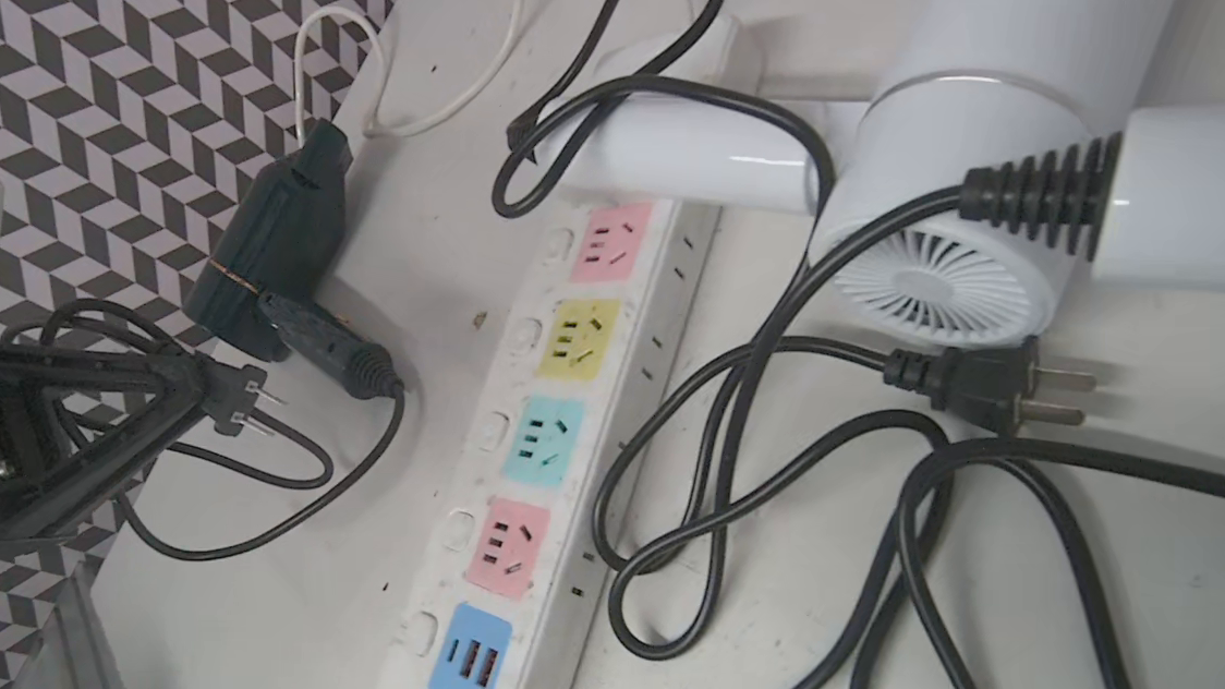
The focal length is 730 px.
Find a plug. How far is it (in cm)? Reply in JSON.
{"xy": [982, 384], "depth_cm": 20.5}
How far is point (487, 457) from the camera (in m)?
0.30
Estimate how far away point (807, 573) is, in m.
0.23
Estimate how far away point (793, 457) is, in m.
0.24
